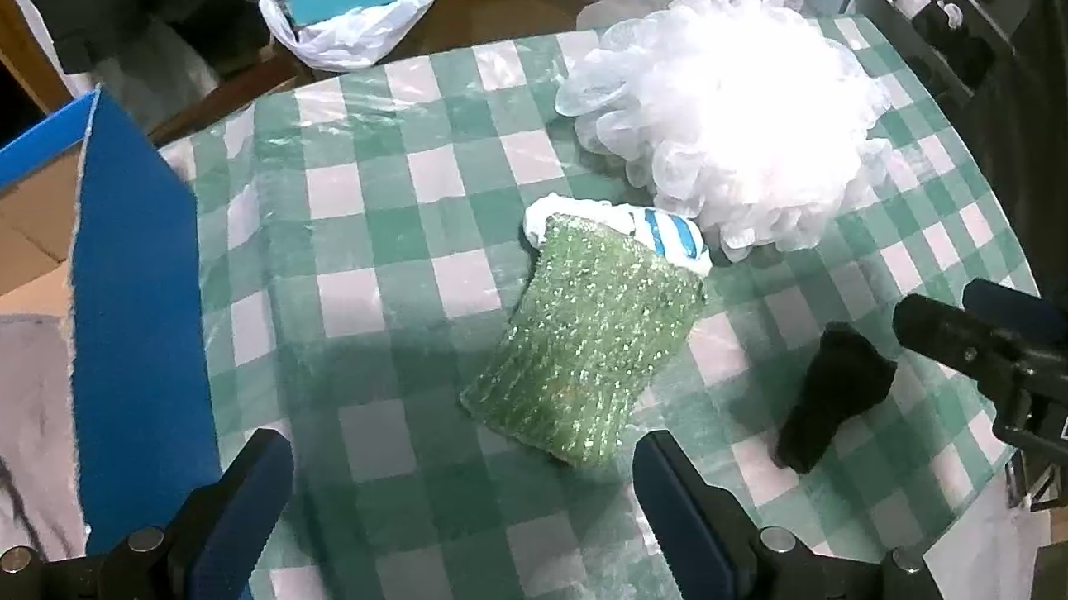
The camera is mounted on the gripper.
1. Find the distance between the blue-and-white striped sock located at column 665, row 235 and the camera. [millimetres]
220mm.
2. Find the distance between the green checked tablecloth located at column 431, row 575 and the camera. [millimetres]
195mm.
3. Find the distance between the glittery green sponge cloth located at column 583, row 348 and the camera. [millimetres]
221mm.
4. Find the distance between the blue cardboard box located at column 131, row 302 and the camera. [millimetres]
184mm.
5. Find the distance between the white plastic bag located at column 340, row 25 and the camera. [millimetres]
424mm.
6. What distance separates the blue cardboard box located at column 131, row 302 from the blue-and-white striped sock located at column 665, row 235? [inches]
9.4in.
